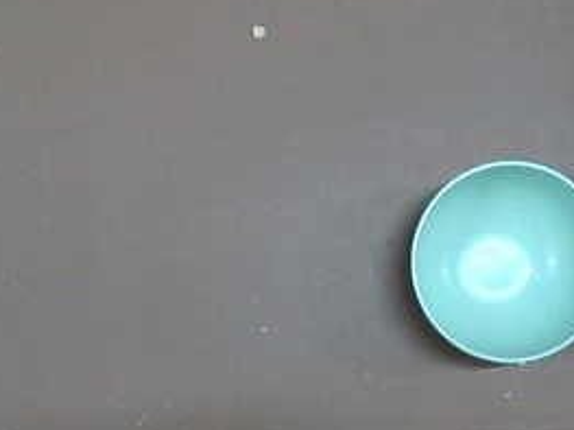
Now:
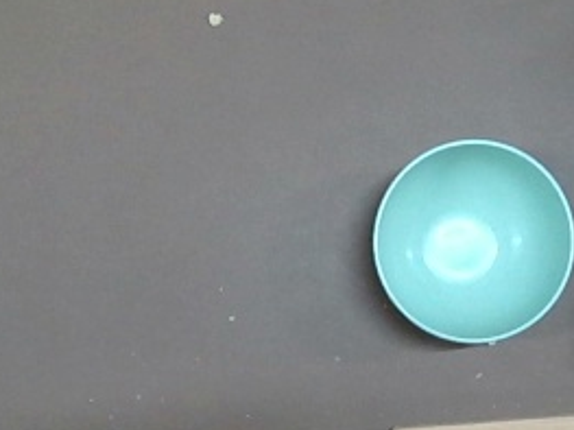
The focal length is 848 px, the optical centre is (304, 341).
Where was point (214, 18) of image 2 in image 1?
[258, 30]
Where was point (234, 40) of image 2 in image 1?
[277, 53]
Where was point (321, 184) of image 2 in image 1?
[359, 199]
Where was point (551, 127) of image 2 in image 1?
out of view
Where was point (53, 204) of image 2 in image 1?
[91, 208]
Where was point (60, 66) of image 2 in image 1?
[103, 72]
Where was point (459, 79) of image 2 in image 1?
[499, 100]
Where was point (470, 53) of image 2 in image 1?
[511, 74]
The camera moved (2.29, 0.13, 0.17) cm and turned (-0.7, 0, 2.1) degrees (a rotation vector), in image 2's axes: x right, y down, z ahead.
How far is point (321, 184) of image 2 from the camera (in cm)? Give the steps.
Same point in image 1: (359, 199)
Lens distortion: small
Without the rotation = (359, 199) rotated by (0.7, 0, -2.1) degrees = (354, 186)
Shift in x = 354 - 321 = 33 px
Pixels from centre = 354 - 304 = 50 px
Depth = (focal length * move right - pixels from centre * move ahead) / shift = (848 * 2.29 - 50 * 0.17) / 33 = (1941.92 - 8.5) / 33 = 1933.42 / 33 = 58.6 cm
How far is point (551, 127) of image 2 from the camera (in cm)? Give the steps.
Same point in image 1: out of view, so can't triangulate
Depth by eye ~ 59.6 cm
